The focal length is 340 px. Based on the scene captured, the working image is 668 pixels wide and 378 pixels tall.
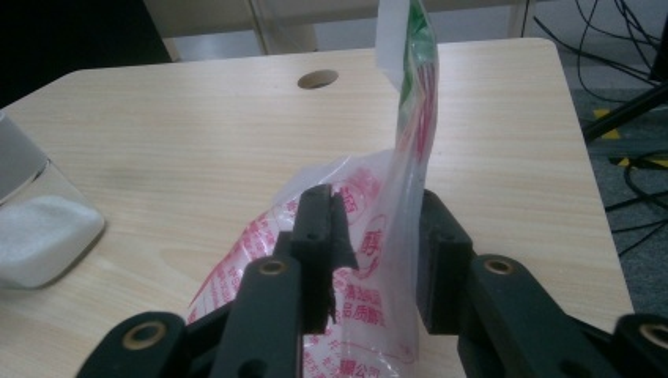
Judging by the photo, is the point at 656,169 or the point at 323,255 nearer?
the point at 323,255

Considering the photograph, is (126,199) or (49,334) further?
(126,199)

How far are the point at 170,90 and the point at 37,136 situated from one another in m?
0.18

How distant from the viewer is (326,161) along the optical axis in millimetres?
285

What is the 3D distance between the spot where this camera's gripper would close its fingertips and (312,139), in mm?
210

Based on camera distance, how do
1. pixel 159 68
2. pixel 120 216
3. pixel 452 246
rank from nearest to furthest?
1. pixel 452 246
2. pixel 120 216
3. pixel 159 68

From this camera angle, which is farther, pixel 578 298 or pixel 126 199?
pixel 126 199

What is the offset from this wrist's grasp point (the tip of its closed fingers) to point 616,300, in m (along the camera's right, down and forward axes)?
(0.126, 0.046, 0.049)

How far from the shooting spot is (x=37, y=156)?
223mm

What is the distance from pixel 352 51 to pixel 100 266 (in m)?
0.37

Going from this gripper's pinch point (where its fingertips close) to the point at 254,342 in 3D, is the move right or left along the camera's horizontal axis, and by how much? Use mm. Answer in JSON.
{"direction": "left", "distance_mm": 21}

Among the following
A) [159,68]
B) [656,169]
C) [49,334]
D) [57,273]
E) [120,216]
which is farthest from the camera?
[656,169]

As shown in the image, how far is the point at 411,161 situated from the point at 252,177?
221mm

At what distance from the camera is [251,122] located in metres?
0.36

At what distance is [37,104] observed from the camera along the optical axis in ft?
1.77

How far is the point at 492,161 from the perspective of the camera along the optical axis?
247mm

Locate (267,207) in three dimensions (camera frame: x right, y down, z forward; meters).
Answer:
(-0.050, 0.014, 0.257)

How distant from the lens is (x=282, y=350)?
49 millimetres

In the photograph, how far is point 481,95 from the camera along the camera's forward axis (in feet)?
1.03

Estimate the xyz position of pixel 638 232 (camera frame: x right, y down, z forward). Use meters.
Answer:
(0.901, 0.128, 1.003)

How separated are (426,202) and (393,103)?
26.1 cm

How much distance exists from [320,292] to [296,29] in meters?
2.15

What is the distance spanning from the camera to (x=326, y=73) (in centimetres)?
41.6

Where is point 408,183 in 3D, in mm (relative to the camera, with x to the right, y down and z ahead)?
(19, -1, 86)

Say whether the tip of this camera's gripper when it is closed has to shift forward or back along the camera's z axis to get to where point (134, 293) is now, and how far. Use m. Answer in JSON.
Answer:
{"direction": "forward", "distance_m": 0.109}

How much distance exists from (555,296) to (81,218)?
0.31 m

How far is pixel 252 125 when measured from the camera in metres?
0.36
